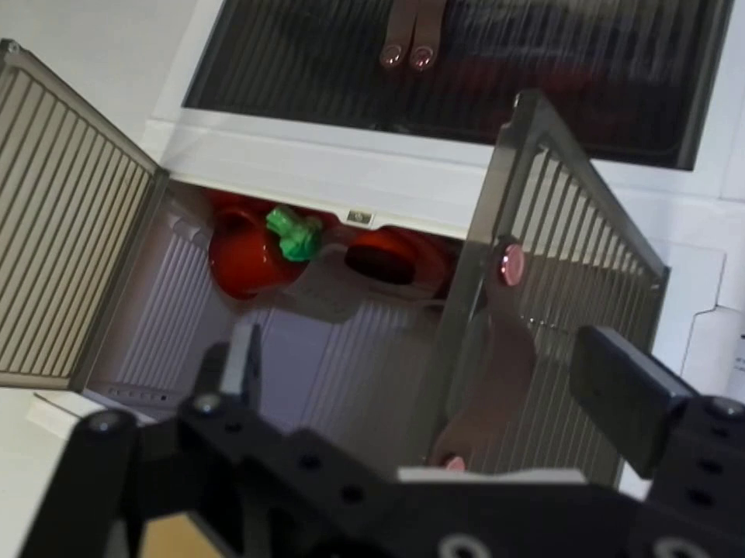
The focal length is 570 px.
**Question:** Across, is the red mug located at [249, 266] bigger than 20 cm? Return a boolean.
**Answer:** false

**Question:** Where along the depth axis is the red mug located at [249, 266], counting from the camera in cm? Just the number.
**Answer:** 62.3

